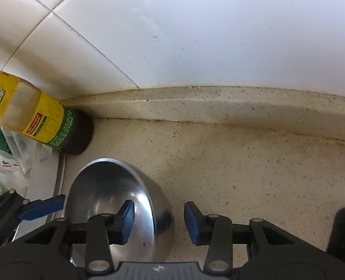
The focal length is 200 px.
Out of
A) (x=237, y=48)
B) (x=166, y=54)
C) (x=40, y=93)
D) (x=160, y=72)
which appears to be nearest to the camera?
(x=237, y=48)

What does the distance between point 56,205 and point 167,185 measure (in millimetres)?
110

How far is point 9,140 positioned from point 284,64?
34.2cm

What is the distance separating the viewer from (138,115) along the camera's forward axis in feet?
0.785

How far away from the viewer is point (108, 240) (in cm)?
6.8

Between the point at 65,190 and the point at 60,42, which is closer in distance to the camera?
the point at 60,42

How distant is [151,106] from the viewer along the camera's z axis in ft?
0.678

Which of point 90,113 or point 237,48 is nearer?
point 237,48

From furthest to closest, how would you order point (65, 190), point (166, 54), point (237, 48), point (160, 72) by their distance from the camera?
point (65, 190) → point (160, 72) → point (166, 54) → point (237, 48)

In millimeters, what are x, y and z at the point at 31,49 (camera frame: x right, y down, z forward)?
(-152, -105, 168)

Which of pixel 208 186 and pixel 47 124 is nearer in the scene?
pixel 208 186

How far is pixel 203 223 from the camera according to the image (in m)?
0.098

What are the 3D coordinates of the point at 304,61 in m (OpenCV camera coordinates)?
(0.087, -0.053, 0.105)

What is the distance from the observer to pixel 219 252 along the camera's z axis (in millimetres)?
62

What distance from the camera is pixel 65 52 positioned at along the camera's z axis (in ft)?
0.550

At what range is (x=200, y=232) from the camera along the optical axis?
0.092 m

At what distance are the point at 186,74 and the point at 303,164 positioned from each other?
12.9 centimetres

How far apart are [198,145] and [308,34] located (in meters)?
0.149

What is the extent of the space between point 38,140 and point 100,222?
19.1 centimetres

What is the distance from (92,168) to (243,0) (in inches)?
6.32

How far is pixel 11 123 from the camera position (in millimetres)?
174

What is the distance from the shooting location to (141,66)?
166 mm

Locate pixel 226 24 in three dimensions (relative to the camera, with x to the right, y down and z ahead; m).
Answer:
(0.034, -0.069, 0.105)
